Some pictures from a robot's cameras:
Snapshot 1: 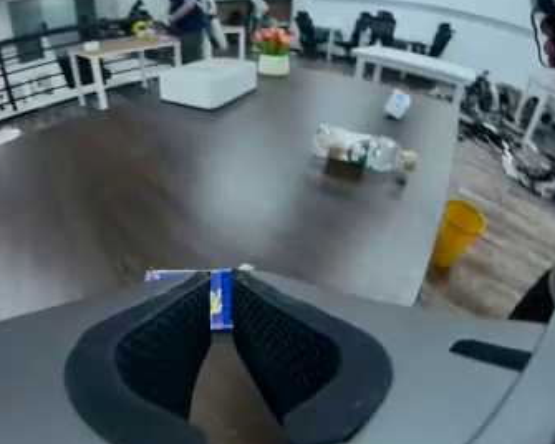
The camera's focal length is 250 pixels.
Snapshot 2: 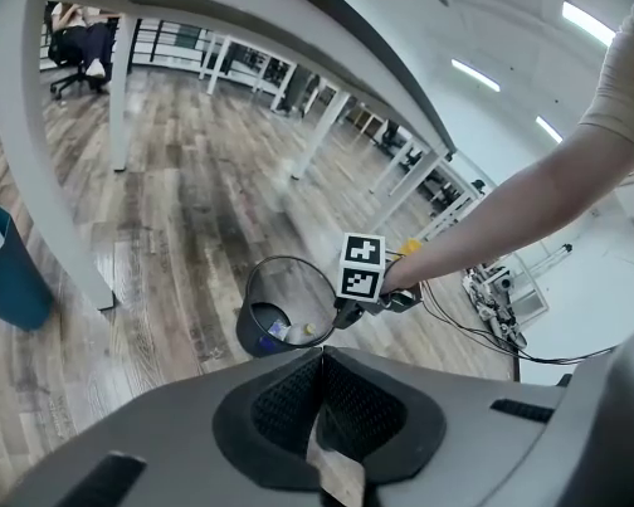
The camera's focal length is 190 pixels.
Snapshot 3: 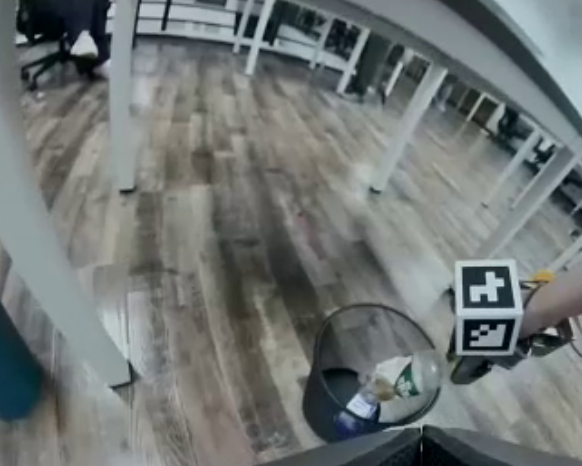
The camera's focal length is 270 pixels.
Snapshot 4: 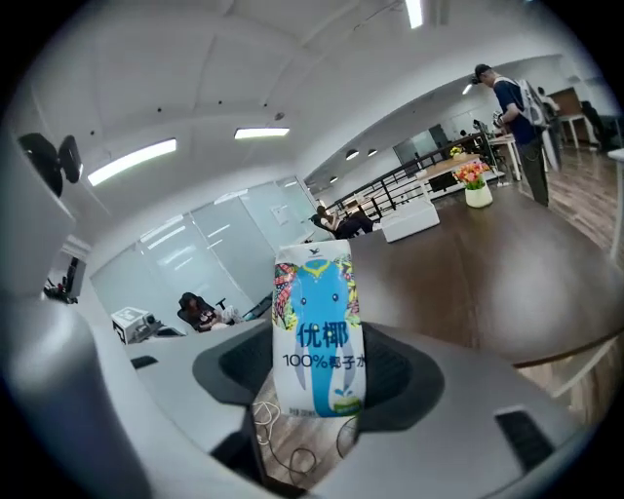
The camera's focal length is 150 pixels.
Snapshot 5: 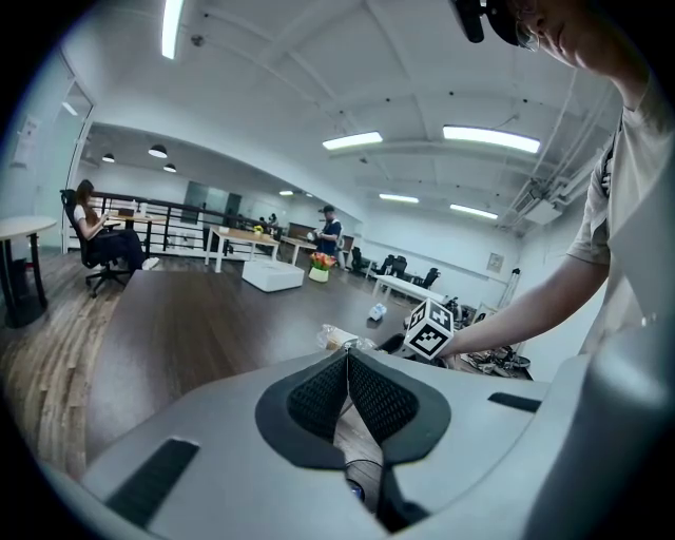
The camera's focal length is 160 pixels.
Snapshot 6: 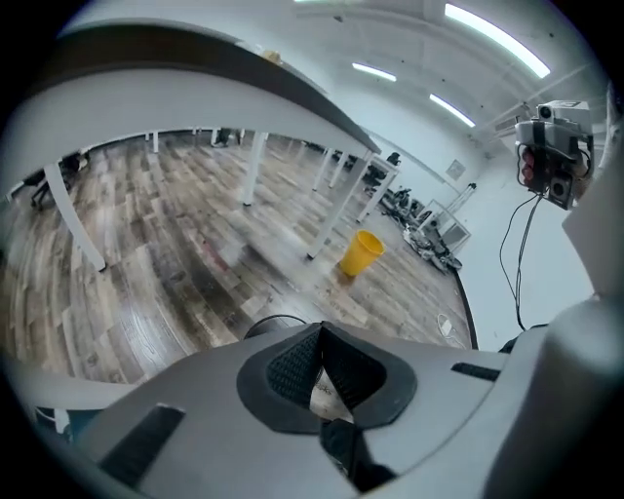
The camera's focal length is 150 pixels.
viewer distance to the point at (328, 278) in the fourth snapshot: 9.5 cm
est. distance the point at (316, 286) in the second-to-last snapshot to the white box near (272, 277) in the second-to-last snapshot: 33.4 cm
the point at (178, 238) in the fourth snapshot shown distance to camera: 210.3 cm
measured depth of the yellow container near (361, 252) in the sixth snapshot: 92.6 cm
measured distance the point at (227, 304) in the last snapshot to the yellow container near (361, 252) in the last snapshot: 80.2 cm
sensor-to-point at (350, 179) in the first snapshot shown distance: 41.6 cm
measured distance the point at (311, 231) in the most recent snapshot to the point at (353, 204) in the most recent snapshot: 126.7 cm
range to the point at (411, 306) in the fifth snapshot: 395.7 cm
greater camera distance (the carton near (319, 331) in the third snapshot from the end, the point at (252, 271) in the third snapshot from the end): the point at (252, 271) in the third snapshot from the end
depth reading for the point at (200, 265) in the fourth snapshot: 228.1 cm
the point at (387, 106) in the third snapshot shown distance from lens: 310.5 cm
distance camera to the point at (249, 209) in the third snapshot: 110.2 cm
